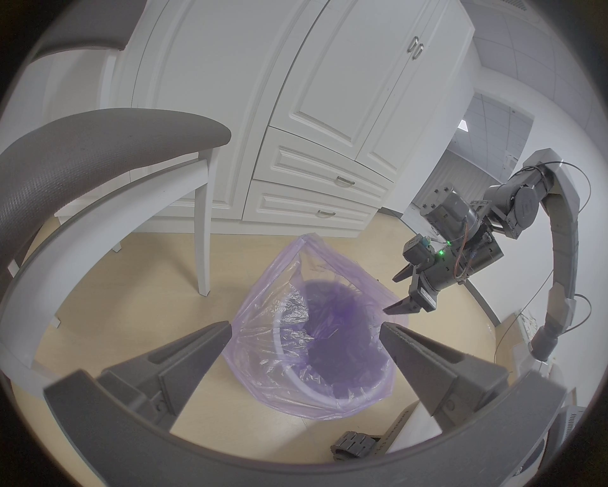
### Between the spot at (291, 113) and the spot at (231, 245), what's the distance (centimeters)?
Around 51.9 centimeters, point to point.

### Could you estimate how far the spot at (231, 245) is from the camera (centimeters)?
Around 62.7 centimeters.

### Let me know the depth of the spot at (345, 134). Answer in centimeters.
The spot at (345, 134) sits about 54.7 centimeters away.

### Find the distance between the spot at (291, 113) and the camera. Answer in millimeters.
Estimated at 424 millimeters.

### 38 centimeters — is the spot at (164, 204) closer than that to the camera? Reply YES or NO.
YES.

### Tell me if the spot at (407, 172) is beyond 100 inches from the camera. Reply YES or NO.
NO.

